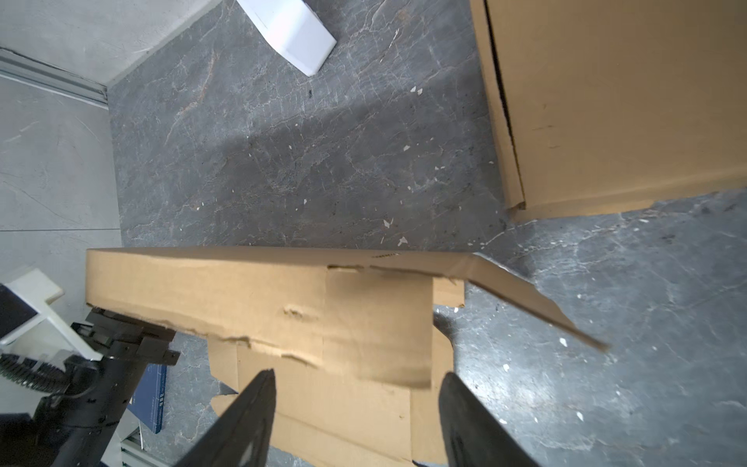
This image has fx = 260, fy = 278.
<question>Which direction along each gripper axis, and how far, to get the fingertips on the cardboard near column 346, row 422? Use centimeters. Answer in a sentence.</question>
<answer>In the tool frame, the cardboard near column 346, row 422 is offset from the fingertips by 0.9cm to the left, 21.3cm down and 10.7cm forward.</answer>
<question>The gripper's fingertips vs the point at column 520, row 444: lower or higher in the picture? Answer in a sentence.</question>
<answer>The gripper's fingertips are higher in the picture.</answer>
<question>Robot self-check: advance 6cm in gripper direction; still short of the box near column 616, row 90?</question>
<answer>yes</answer>
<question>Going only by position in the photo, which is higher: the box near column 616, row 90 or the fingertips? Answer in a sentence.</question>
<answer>The box near column 616, row 90 is higher in the photo.</answer>
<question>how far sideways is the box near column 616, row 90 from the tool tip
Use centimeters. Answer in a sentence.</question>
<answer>The lateral shift required before the jaws line up with the box near column 616, row 90 is 15.9cm to the right.</answer>
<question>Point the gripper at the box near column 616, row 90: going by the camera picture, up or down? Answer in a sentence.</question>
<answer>To face the box near column 616, row 90 head-on, the arm should shift in its camera frame up.</answer>
